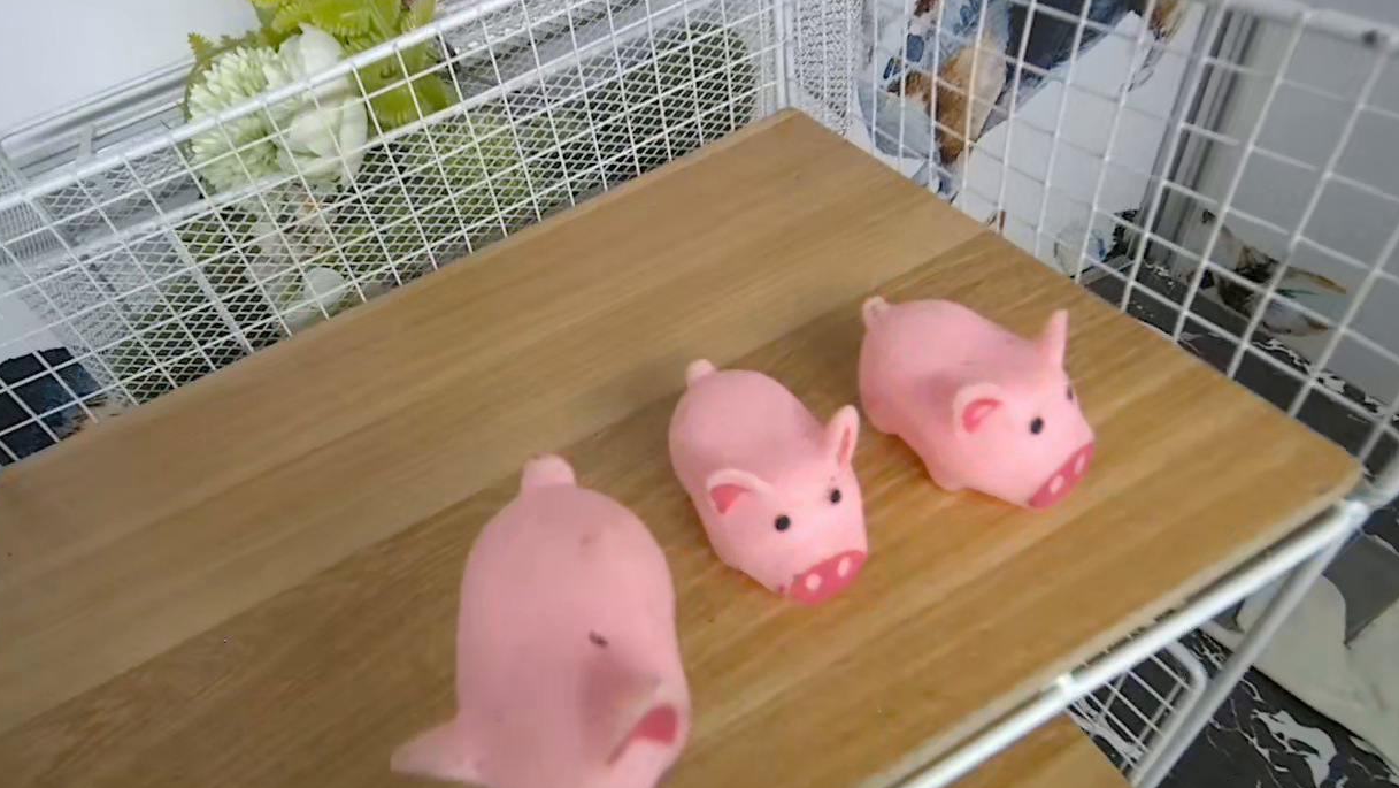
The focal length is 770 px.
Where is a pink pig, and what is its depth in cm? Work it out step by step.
Pixel: (767, 465)
Opposite edges: (670, 450), (862, 514)
Apparent size = √((862 - 670)² + (514 - 450)²) = 202 px
Physical size ≈ 3.9 cm
Depth = focal length × physical size / apparent size = 770 × 3.9 / 202 = 14.9 cm
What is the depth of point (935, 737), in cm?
13.3
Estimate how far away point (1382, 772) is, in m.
0.451
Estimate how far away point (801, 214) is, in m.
0.235
